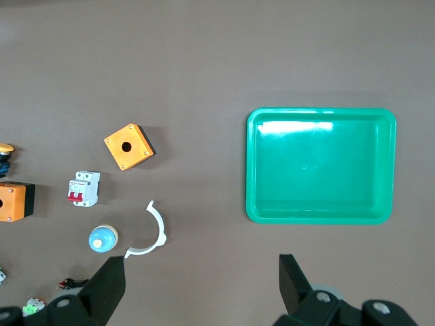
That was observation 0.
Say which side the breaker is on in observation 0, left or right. left
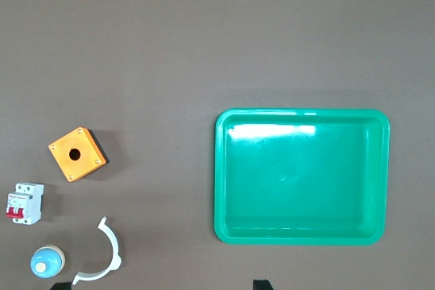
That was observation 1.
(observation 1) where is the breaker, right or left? left
